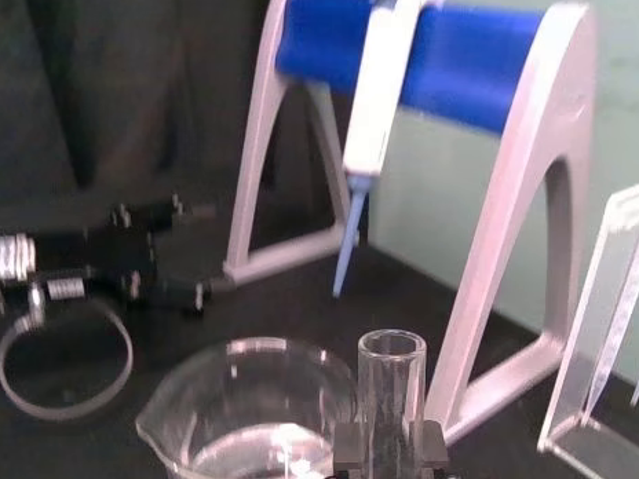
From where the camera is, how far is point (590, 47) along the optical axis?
0.29 m

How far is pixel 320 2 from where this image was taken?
0.45 metres

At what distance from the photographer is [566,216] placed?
1.184ft

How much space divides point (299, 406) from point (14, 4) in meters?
0.61

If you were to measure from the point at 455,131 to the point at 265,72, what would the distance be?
434 mm

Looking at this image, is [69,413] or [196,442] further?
[69,413]

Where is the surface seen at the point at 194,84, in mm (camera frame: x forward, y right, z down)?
(821, -182, -227)

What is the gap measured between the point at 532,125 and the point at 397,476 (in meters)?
0.22

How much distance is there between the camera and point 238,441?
0.943 feet

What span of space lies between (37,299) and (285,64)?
280mm

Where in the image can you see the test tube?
[389,384]

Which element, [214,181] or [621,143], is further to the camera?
[214,181]

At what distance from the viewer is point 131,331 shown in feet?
1.62

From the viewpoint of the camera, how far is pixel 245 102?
86.8cm

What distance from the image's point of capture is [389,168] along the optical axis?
0.98 m

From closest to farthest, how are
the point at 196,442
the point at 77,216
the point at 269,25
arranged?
the point at 196,442
the point at 269,25
the point at 77,216

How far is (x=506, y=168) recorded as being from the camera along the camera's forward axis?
11.97 inches

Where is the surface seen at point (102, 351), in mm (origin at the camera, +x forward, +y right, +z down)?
(466, -185, 96)
